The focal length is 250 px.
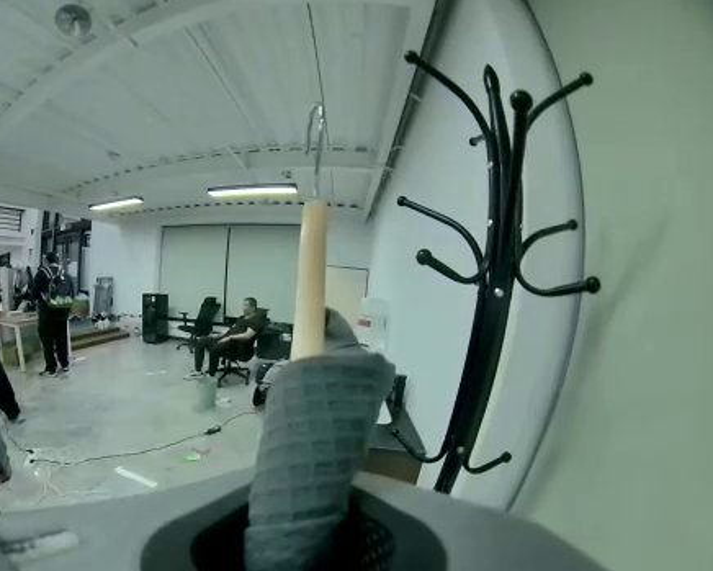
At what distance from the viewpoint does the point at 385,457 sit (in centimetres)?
80.2

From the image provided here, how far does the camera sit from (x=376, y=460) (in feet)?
2.619

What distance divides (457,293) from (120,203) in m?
4.431

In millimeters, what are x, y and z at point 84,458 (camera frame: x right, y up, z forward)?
(-1858, -1134, 778)

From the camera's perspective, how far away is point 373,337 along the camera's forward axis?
6.965 feet

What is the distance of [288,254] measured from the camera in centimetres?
439.4

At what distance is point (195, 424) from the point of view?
1.652 meters

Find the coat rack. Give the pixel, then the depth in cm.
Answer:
(497,269), 32.9 cm

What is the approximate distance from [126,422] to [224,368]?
4.877 feet

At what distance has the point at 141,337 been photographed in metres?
4.028

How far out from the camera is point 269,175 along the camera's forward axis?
324.7 centimetres

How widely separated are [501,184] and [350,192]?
12.177 ft

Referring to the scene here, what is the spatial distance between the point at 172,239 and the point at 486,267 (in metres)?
5.536

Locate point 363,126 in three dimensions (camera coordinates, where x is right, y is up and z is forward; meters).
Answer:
(0.113, 1.468, 2.207)

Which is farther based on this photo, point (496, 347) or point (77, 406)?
point (77, 406)

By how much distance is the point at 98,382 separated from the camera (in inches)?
72.54

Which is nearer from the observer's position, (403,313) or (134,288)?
(403,313)

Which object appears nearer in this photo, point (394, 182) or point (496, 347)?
point (496, 347)
